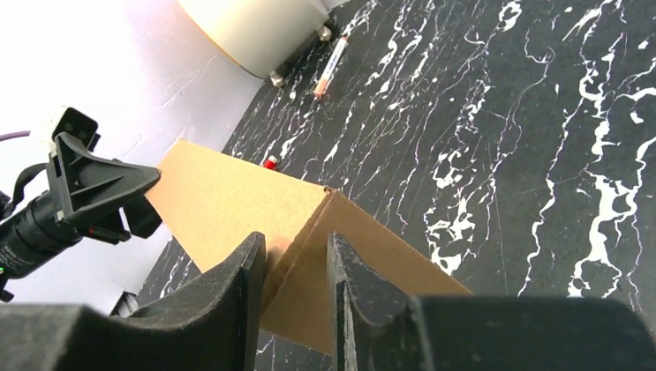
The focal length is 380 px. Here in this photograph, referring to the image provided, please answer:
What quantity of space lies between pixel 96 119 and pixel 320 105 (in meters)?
0.432

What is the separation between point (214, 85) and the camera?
32.65 inches

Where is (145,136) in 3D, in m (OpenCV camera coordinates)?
(-0.367, -0.099, 0.757)

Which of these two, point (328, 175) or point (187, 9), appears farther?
point (187, 9)

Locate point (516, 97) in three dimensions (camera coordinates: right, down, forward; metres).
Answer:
(0.168, -0.079, 0.349)

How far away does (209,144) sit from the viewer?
0.836 m

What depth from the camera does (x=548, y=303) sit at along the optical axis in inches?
1.34

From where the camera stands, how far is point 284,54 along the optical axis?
0.718 m

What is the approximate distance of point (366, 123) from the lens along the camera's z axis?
19.37 inches

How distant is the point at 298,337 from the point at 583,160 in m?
0.244

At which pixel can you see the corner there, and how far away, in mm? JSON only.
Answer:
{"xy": [295, 247], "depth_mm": 145}

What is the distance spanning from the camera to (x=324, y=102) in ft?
1.975

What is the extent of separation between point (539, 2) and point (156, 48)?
66.7 centimetres

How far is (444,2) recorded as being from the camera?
20.32 inches

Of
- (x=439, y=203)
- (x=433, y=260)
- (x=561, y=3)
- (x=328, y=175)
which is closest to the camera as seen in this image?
(x=433, y=260)

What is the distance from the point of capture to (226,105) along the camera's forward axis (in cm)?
85.0

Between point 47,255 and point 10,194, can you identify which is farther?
point 10,194

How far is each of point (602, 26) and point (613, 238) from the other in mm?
195
